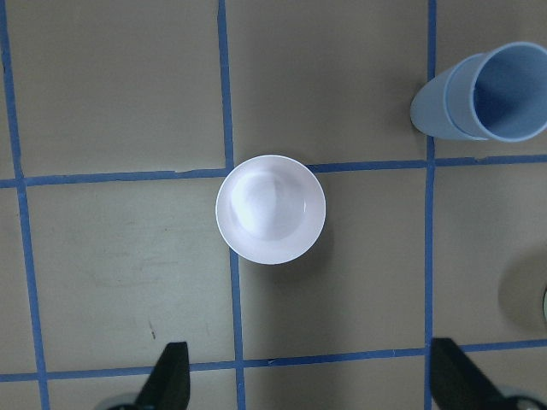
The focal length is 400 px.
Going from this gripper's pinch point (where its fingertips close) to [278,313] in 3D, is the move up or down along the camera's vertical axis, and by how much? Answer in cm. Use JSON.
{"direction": "down", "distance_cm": 7.5}

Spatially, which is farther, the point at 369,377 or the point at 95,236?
the point at 369,377

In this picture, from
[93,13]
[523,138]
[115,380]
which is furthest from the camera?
[115,380]

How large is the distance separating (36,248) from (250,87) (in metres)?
0.314

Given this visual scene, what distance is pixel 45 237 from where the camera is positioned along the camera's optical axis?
0.463 metres

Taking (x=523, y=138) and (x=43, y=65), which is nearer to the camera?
(x=523, y=138)

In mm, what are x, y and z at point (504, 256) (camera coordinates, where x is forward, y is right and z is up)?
(494, 286, -63)

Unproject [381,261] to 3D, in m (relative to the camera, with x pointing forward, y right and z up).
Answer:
(0.487, 0.130, -0.068)

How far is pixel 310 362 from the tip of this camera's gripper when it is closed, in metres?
0.368

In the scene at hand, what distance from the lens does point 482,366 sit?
51.1 centimetres

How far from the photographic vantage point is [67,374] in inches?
19.10

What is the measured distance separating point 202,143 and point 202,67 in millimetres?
86

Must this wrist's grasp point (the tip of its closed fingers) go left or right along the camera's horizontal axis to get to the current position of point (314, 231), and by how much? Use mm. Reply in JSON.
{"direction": "right", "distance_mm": 30}

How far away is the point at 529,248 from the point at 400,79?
0.267 m

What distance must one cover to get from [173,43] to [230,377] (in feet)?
1.327

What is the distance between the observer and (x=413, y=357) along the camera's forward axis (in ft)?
1.657

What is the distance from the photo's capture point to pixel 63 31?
0.436 meters

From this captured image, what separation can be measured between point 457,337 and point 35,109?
1.892 feet

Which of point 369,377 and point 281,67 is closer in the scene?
point 281,67

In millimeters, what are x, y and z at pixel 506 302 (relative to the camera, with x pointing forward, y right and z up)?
(502, 293, -122)

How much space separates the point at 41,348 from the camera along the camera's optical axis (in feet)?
1.573

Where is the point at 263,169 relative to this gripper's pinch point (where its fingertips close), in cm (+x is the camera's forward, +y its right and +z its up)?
(29.0, -2.6, 10.0)

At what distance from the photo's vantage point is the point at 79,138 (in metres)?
0.452

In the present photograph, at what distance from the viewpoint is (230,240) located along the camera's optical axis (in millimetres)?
434

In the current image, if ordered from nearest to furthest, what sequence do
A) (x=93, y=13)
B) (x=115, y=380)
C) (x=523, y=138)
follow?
1. (x=523, y=138)
2. (x=93, y=13)
3. (x=115, y=380)

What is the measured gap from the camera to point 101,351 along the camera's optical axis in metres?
0.484

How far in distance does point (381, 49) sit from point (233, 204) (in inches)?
9.75
